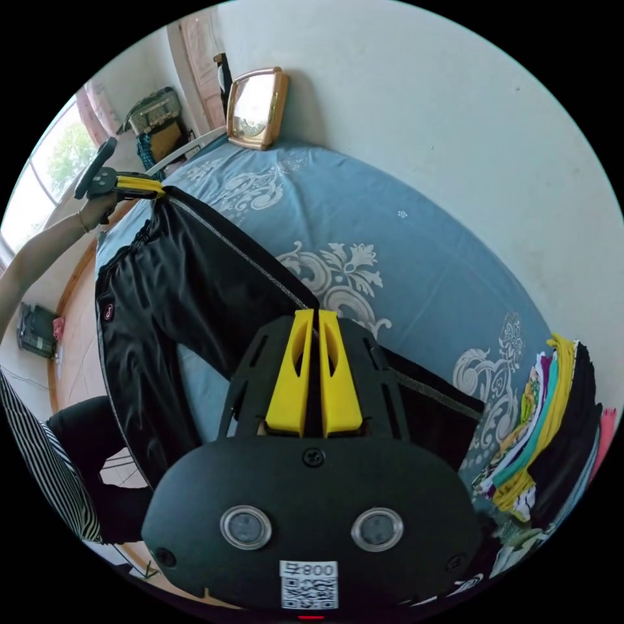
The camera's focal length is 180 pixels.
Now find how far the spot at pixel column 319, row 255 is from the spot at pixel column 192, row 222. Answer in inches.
13.8
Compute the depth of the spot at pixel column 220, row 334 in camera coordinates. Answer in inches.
10.9
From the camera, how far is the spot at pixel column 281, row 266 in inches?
12.5
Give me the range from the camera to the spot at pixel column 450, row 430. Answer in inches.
8.1
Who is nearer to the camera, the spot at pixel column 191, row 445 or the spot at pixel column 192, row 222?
spot at pixel column 191, row 445
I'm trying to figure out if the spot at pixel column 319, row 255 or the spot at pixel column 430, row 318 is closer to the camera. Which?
spot at pixel column 430, row 318
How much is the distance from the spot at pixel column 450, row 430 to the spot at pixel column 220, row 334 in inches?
15.9
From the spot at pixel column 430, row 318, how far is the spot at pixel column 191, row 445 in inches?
18.1
